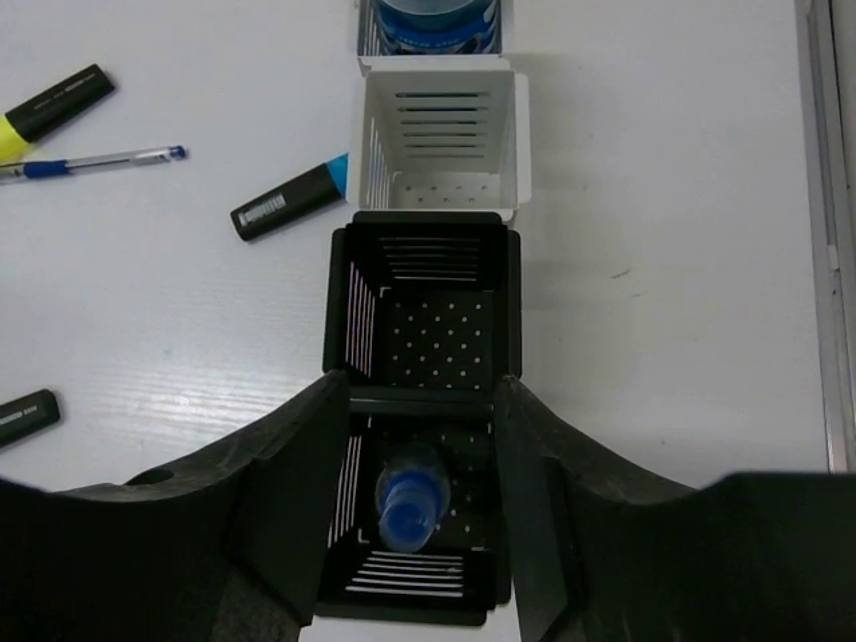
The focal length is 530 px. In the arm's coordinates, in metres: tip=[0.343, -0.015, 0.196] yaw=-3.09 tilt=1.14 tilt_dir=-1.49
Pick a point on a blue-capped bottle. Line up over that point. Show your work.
Blue-capped bottle: pixel (411, 491)
Going straight down, the gripper lands at: (437, 410)
Offset right in the image ≈ -0.014 m
Offset up in the image ≈ -0.033 m
Image right, in the arm's axes = (cos(yaw), sin(yaw)) = (cos(-3.09), sin(-3.09)) = (-0.999, -0.052)
Image up, in the arm's axes = (-sin(yaw), cos(yaw)) = (0.052, -0.999)
Move = offset right · image right + offset up · image up = -0.014 · (-0.999, -0.052) + (-0.033) · (0.052, -0.999) = (0.012, 0.034) m
Target = tip + move = (0.343, -0.015) + (0.012, 0.034) = (0.355, 0.019) m
Length of the move = √(0.012² + 0.034²) = 0.036 m
Already lined up (within 0.02 m)? 0.036 ≥ 0.02, so no
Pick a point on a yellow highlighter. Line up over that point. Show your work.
Yellow highlighter: pixel (46, 113)
Going straight down, the gripper lands at: (437, 410)
Offset right in the image ≈ -0.289 m
Offset up in the image ≈ 0.219 m
Image right, in the arm's axes = (cos(yaw), sin(yaw)) = (cos(-3.09), sin(-3.09)) = (-0.999, -0.052)
Image up, in the arm's axes = (-sin(yaw), cos(yaw)) = (0.052, -0.999)
Move = offset right · image right + offset up · image up = -0.289 · (-0.999, -0.052) + 0.219 · (0.052, -0.999) = (0.300, -0.204) m
Target = tip + move = (0.343, -0.015) + (0.300, -0.204) = (0.643, -0.219) m
Length of the move = √(0.300² + (-0.204)²) = 0.363 m
Already lined up (within 0.02 m)? 0.363 ≥ 0.02, so no
